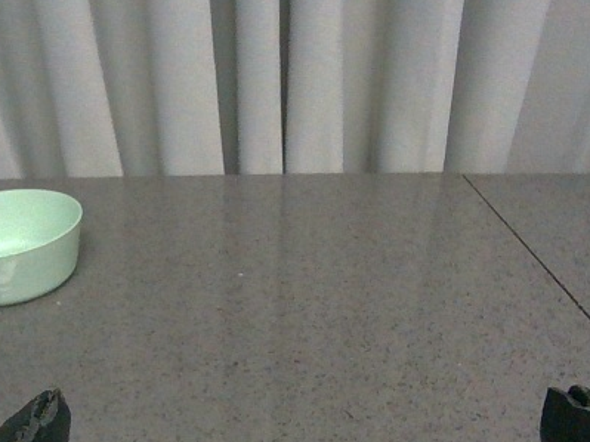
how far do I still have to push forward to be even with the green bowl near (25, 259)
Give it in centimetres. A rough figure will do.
about 26 centimetres
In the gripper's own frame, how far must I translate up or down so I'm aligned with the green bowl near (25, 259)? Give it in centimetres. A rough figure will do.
down 12 centimetres
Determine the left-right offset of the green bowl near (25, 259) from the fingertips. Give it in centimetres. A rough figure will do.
left 15 centimetres
